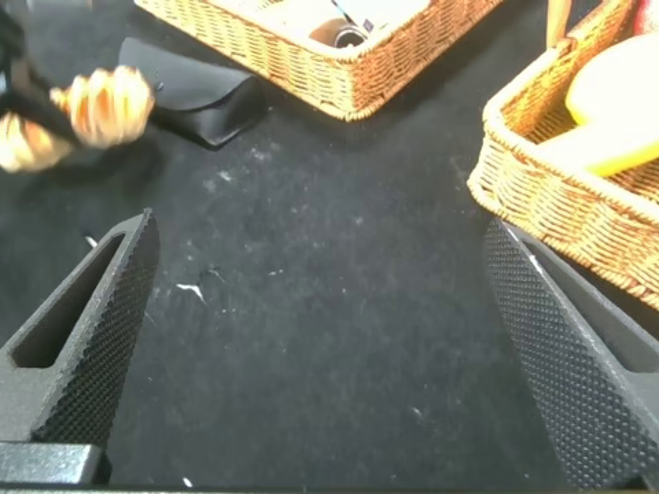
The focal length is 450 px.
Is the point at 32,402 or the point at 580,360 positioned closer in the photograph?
the point at 32,402

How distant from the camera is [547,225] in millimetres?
299

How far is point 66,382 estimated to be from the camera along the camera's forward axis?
0.228 feet

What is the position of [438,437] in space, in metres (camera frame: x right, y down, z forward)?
(0.060, 0.105, 0.252)

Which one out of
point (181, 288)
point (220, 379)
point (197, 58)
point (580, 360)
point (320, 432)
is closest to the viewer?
point (580, 360)

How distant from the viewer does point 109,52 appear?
506 millimetres

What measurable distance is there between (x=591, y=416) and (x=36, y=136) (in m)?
0.407

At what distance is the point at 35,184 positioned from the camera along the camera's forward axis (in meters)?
0.399

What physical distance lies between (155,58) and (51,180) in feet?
0.504

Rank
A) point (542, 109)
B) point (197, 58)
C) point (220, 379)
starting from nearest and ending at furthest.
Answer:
point (220, 379) → point (542, 109) → point (197, 58)

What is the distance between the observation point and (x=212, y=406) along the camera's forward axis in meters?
0.273

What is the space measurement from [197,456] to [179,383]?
48 mm

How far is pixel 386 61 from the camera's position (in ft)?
1.201

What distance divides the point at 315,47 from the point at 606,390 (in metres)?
0.327

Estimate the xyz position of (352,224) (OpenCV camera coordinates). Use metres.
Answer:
(0.016, -0.017, 0.334)

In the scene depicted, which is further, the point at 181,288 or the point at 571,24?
the point at 571,24

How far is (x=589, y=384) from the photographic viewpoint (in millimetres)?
90

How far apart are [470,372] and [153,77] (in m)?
0.370

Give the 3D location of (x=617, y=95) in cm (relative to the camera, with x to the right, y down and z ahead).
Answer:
(18.6, -9.9, 30.8)

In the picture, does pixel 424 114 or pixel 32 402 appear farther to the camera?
pixel 424 114

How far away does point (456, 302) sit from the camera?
0.293 meters

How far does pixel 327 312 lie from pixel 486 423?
113 mm

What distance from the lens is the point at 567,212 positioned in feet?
0.920
